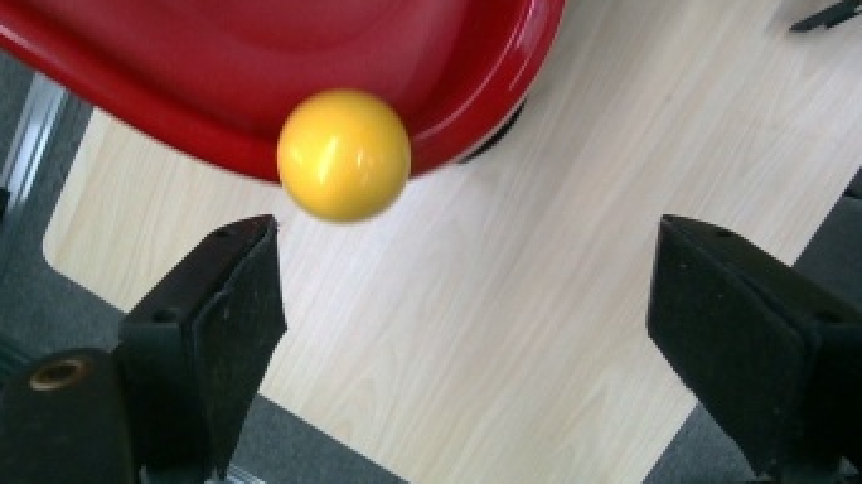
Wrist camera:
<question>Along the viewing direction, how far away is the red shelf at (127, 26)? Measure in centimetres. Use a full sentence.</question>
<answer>The red shelf at (127, 26) is at a depth of 13.2 cm.</answer>
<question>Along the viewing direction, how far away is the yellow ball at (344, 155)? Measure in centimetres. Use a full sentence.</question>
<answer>The yellow ball at (344, 155) is at a depth of 11.6 cm.</answer>
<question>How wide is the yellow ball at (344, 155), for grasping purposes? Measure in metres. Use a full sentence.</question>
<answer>To fit around the yellow ball at (344, 155), the fingers should spread 0.029 m.</answer>
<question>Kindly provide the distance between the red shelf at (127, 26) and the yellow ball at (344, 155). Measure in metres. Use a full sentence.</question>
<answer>Between the red shelf at (127, 26) and the yellow ball at (344, 155), the distance is 0.066 m.</answer>
